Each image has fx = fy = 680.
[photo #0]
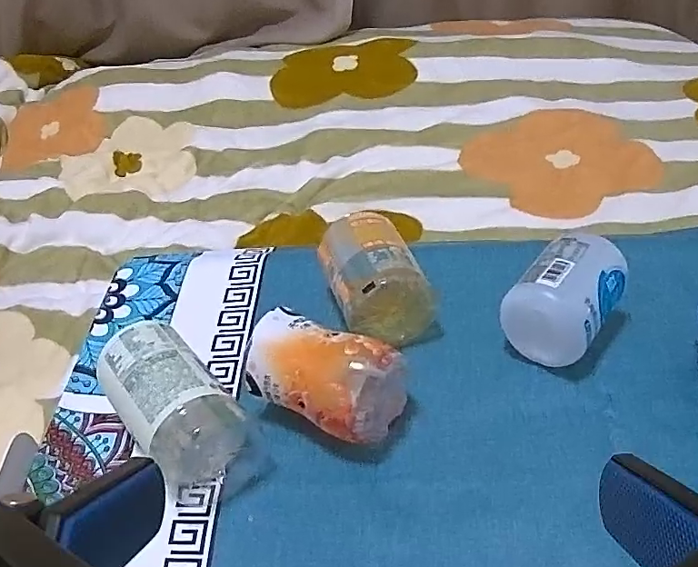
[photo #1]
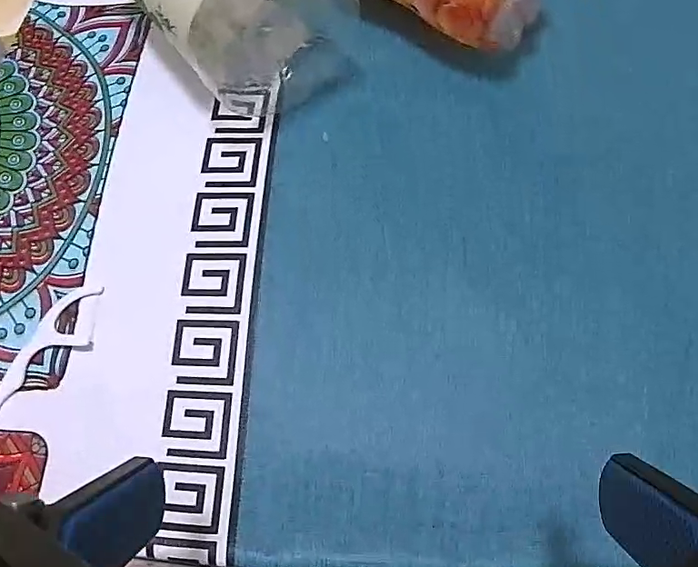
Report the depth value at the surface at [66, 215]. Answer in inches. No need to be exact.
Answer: From the lens, the surface at [66, 215] is about 10 in away.
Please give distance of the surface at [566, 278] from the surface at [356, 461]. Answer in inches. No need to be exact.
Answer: The surface at [566, 278] and the surface at [356, 461] sit about 4 in from each other.
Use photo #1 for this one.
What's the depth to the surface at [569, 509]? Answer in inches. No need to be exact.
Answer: The camera depth at the surface at [569, 509] is 8 in.
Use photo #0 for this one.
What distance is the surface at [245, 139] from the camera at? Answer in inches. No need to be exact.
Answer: In camera coordinates, the surface at [245, 139] has a depth of 43 in.
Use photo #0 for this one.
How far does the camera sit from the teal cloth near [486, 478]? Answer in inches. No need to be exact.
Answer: The teal cloth near [486, 478] is at a depth of 14 in.
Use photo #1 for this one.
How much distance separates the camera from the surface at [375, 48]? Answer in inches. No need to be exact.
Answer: The surface at [375, 48] has a depth from the camera of 11 in.
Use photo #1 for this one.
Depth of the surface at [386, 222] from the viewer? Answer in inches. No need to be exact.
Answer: Looking through the camera, the surface at [386, 222] is about 10 in away.
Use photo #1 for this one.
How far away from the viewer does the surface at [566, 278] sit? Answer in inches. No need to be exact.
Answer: The distance between the camera and the surface at [566, 278] comes out to 9 in.
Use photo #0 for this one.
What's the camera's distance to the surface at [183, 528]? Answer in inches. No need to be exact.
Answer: Measured from the camera, the surface at [183, 528] is 14 in away.
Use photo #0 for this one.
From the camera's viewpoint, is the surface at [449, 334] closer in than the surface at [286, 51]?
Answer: yes
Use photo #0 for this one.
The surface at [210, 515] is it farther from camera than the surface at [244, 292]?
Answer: no
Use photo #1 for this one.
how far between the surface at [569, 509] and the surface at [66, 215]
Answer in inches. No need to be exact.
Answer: The distance of the surface at [569, 509] from the surface at [66, 215] is about 8 in.
